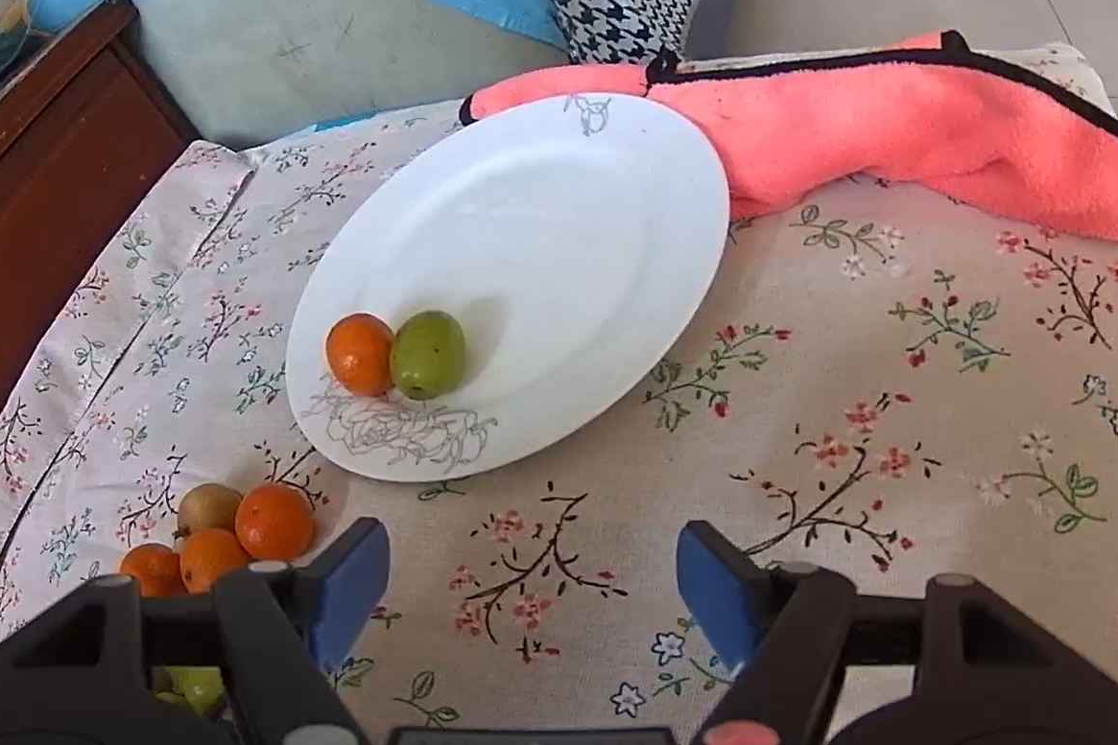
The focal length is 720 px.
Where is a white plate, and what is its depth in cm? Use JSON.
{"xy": [563, 224], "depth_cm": 30.7}
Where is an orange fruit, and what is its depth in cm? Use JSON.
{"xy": [275, 523], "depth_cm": 24.9}
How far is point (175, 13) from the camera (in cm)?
45.3
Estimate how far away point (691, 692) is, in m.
0.180
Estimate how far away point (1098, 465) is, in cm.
16.5
